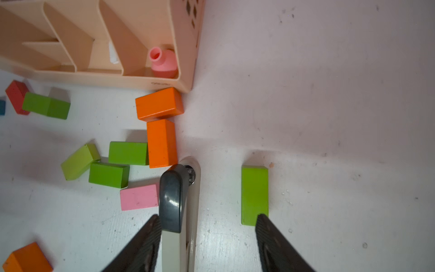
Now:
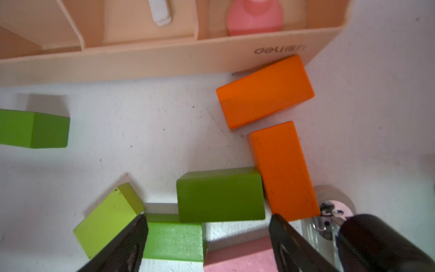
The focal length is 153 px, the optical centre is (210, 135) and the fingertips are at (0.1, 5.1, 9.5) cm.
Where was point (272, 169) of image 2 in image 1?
[152, 141]
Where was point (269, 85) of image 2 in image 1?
[157, 100]
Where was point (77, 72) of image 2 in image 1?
[75, 80]
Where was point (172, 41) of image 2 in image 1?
[111, 75]
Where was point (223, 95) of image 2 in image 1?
[137, 102]
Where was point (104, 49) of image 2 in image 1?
[84, 73]
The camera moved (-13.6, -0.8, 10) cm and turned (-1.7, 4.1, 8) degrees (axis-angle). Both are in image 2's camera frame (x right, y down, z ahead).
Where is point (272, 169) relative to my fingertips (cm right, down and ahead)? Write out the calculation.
In image 1: (152, 141)
Lens distortion: small
Corrected for the turn = (152, 141) rotated by (1.7, -4.1, -8) degrees = (140, 146)
Disparity in x = 140 − 272 = -132 px
Pixels from centre = 140 − 210 = -70 px
Depth = (focal length × move right − pixels from centre × move ahead) / disparity = (153 × (-13.6) − (-70) × 10) / (-132) = (-2080.8 − (-700)) / (-132) = -1380.8 / (-132) = 10.5 cm
Right of the camera = (x − centre x) × depth / focal length = (272 − 210) × 10.5 / 153 = 4.3 cm
Down from the camera = (y − centre y) × depth / focal length = (169 − 135) × 10.5 / 153 = 2.3 cm
From the fingertips = (right, down, depth) − fingertips = (4.3, 2.3, 10.5) − (0.1, 5.1, 9.5) = (4.2, -2.8, 1.0) cm
Is that point where the fingertips would close? no
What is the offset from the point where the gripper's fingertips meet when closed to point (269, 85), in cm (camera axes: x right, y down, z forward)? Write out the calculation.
In image 1: (157, 100)
Lens distortion: small
Corrected for the turn = (157, 100) rotated by (1.7, -4.1, -8) degrees = (139, 103)
Disparity in x = 139 − 269 = -130 px
Pixels from centre = 139 − 210 = -71 px
Depth = (focal length × move right − pixels from centre × move ahead) / disparity = (153 × (-13.6) − (-71) × 10) / (-130) = (-2080.8 − (-710)) / (-130) = -1370.8 / (-130) = 10.5 cm
Right of the camera ≈ 4.0 cm
Down from the camera ≈ -3.2 cm
From the fingertips = (right, down, depth) − fingertips = (4.0, -3.2, 10.5) − (0.1, 5.1, 9.5) = (3.9, -8.3, 1.0) cm
Is that point where the fingertips would close? no
